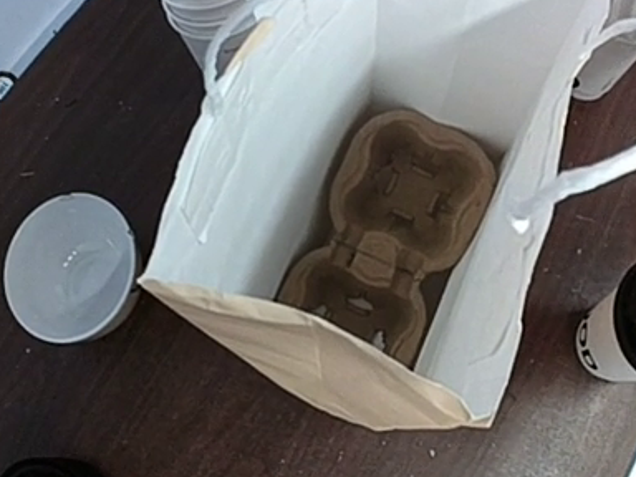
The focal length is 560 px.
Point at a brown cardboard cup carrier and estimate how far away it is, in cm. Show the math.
Location: (396, 221)
Opposite edges: (329, 199), (458, 260)
Span in pixels = √((458 - 329)² + (260 - 199)²) = 143 px
True span ≈ 10.1 cm
Depth = focal length · true span / span in pixels = 560 · 10.1 / 143 = 39.6 cm
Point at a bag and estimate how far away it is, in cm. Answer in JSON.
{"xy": [469, 40], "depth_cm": 29.8}
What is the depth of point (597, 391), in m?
0.410
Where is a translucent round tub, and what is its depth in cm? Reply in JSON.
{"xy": [72, 267], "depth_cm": 42.5}
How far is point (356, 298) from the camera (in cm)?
43.1
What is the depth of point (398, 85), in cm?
37.0
